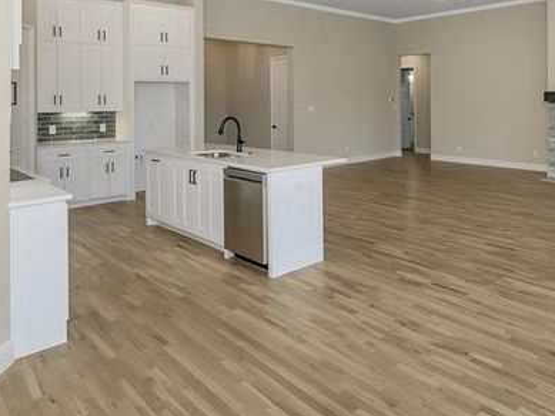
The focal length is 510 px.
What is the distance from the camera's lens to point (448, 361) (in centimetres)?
274

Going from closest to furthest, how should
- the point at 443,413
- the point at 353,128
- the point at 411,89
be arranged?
the point at 443,413 < the point at 353,128 < the point at 411,89

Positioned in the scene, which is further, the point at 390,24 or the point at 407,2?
the point at 390,24

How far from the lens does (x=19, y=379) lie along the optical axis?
273 cm

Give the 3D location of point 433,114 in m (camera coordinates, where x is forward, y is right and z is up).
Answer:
(10.27, 3.30, 2.02)

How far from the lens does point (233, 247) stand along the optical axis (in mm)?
4410

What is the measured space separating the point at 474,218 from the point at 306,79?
475 cm

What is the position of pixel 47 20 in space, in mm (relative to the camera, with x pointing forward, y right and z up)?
(6058, -2775, 2322)

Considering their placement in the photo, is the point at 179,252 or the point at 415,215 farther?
the point at 415,215

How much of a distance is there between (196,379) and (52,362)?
31.7 inches

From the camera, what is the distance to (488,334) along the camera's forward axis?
3007 millimetres

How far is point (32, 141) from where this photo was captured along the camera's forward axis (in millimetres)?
5993

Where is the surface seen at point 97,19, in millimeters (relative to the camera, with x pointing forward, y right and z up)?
(6451, -2326, 2505)

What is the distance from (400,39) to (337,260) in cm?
789

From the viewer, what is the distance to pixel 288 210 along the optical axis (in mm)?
4103

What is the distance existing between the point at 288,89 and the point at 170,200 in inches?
189

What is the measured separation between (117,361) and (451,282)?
2334 millimetres

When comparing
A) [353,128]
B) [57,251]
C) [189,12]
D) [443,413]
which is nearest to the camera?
[443,413]

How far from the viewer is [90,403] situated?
2512mm

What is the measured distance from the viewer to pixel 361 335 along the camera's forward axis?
3.06 metres

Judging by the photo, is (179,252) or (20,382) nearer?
(20,382)

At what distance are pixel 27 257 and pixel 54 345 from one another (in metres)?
0.53

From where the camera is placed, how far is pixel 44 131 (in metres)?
6.59
